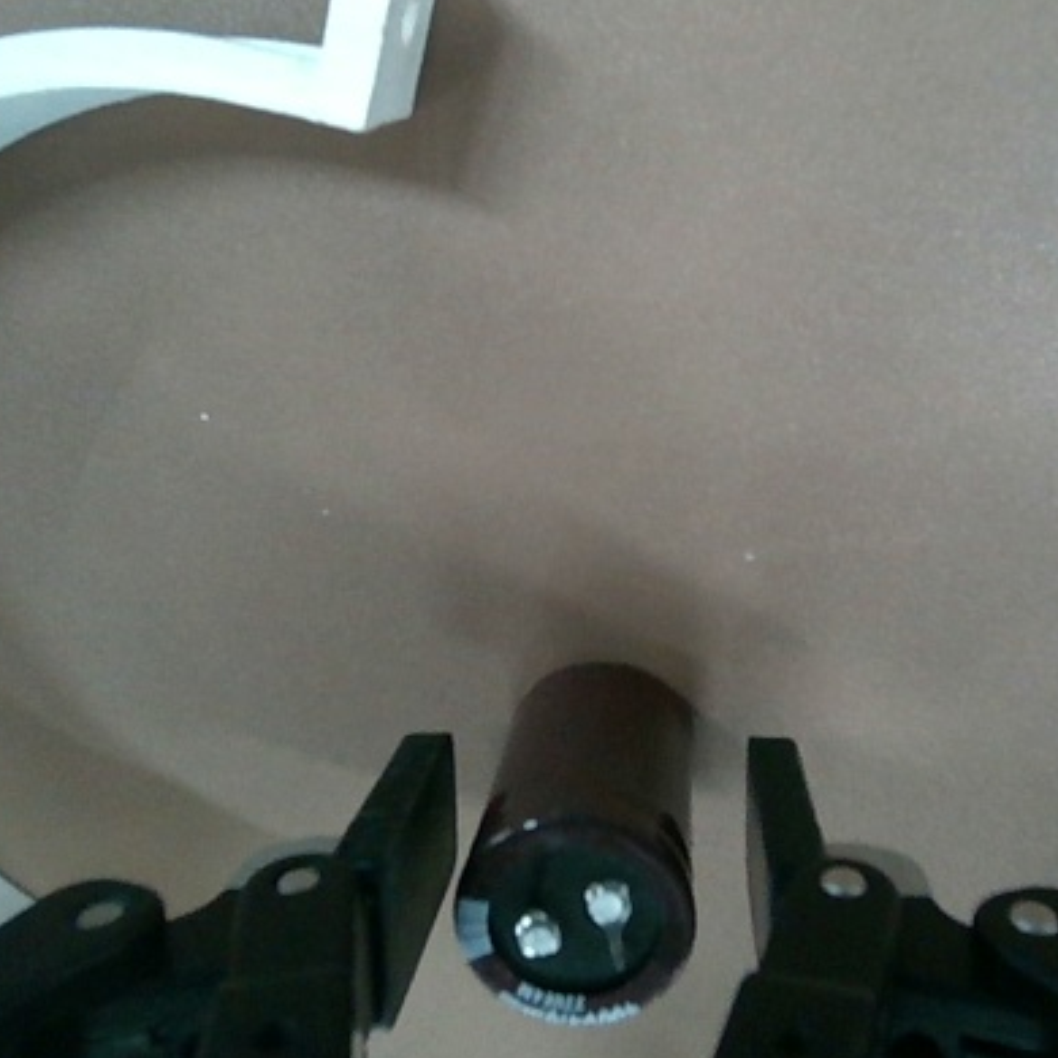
The estimate for the length of the capacitor is 5.0 cm.
